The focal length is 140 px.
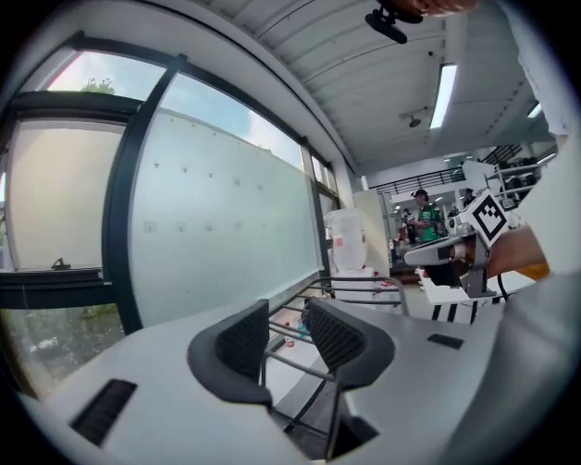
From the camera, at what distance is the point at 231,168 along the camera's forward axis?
85.2 centimetres

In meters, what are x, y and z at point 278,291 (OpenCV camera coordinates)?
(-0.092, 0.473, 1.062)

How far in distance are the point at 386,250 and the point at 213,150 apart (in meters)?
2.506

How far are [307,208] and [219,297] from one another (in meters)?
1.279

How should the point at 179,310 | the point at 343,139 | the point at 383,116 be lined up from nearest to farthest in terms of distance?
the point at 179,310
the point at 383,116
the point at 343,139

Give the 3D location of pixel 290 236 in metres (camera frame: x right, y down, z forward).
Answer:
(0.004, 0.034, 1.292)

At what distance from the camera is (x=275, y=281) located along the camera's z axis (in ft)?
3.459

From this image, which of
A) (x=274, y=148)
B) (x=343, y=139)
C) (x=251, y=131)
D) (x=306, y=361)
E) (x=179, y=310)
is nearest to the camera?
(x=179, y=310)

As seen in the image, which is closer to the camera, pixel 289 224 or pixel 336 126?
pixel 289 224

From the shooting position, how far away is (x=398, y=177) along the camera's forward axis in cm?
473.7

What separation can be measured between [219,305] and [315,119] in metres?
2.047

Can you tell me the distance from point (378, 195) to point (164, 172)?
8.706 ft

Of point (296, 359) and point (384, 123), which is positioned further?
point (384, 123)

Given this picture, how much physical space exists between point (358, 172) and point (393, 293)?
3.025 m

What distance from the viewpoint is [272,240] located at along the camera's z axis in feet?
3.575

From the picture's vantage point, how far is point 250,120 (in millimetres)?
1046

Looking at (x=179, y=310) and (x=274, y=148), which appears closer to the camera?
(x=179, y=310)

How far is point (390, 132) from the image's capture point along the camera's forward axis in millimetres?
1918

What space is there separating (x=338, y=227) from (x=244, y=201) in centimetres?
70.3

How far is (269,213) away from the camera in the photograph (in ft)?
3.615

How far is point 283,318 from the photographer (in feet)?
3.665

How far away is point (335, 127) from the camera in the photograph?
183.4cm

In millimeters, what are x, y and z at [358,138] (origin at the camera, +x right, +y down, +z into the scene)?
(1271, -1765, 2173)
